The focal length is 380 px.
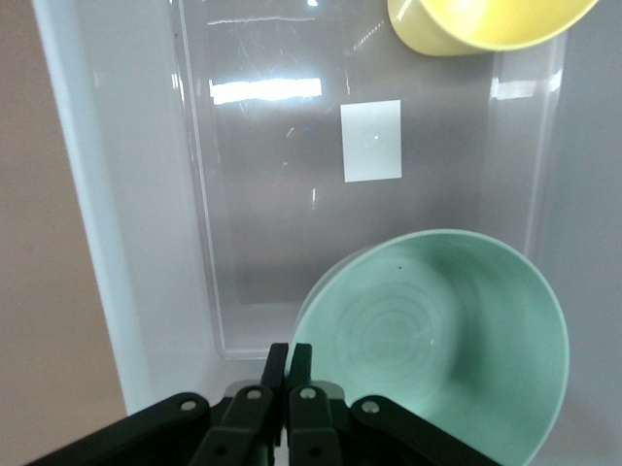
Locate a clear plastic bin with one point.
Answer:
[127,243]

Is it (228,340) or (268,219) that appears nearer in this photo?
(268,219)

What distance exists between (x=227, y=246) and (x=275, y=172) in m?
0.058

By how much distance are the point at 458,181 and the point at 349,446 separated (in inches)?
6.97

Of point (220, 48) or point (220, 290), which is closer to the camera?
point (220, 48)

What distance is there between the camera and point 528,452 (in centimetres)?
15.1

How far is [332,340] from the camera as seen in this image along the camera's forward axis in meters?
0.182

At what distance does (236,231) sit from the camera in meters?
0.243

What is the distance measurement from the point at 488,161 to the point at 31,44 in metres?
0.272

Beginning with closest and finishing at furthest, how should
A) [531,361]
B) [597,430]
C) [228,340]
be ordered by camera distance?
[531,361], [597,430], [228,340]

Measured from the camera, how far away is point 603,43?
0.638 ft

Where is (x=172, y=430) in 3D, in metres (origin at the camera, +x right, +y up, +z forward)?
(-0.038, -0.052, 0.101)

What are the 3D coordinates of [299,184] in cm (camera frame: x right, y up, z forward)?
(-0.9, 3.2, 23.5)

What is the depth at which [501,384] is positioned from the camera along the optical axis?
17.0 cm

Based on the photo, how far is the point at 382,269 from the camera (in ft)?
0.590

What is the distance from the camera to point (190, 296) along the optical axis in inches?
9.76

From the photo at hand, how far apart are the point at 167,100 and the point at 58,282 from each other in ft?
0.481

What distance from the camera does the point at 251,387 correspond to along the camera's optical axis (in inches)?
4.72
